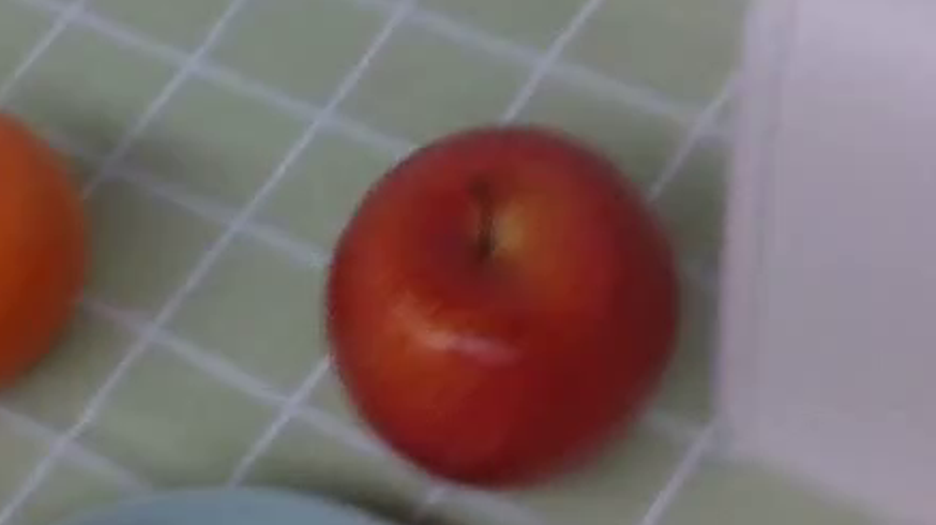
Question: the red apple, width
Answer: roughly 7.9 cm

Question: For this image, determine the depth of the red apple.
Answer: roughly 41.9 cm

